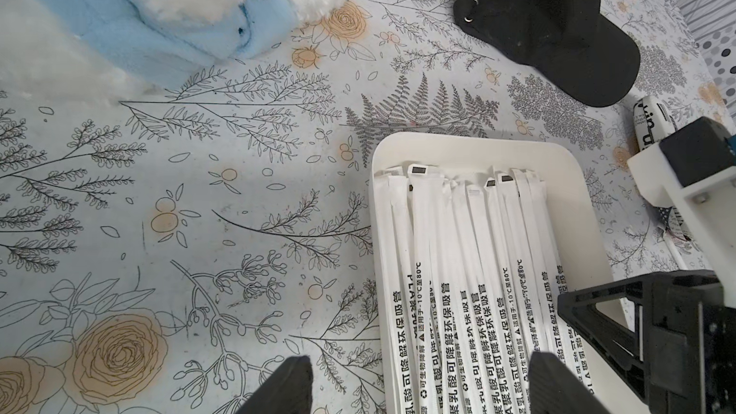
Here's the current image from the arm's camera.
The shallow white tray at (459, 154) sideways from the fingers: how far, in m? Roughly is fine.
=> Should be 0.03 m right.
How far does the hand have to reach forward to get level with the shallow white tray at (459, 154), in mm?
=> 174 mm ahead.
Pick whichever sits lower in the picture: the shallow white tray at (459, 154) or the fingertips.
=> In the picture, the fingertips appear lower than the shallow white tray at (459, 154).
